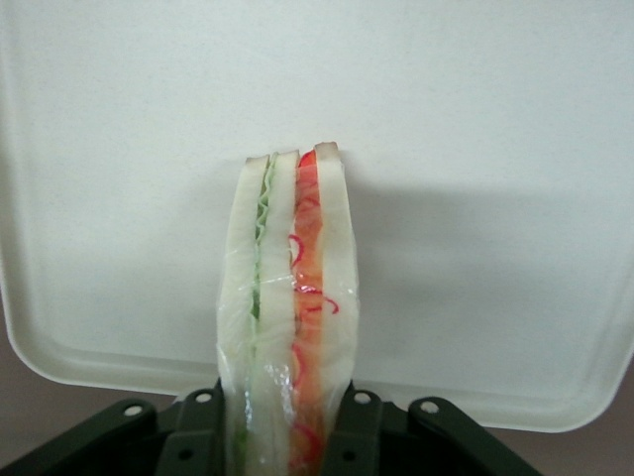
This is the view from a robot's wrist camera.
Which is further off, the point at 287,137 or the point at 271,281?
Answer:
The point at 287,137.
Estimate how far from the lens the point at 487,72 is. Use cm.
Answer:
18.9 cm.
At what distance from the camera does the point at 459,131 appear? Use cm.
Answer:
19.8 cm.
